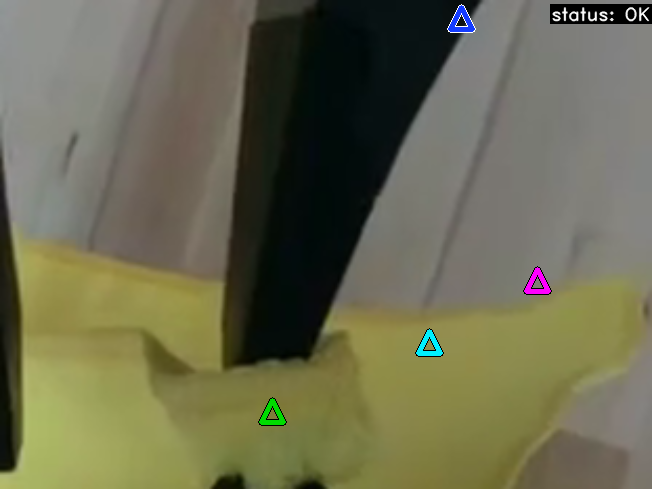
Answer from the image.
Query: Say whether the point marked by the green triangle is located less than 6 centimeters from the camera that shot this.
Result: No
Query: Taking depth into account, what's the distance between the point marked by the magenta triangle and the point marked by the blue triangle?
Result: 27 centimeters
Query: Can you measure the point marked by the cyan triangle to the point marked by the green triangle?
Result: 25 centimeters
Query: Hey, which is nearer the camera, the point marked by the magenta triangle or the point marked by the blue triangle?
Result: The point marked by the blue triangle
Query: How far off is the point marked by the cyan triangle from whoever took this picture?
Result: 34 centimeters
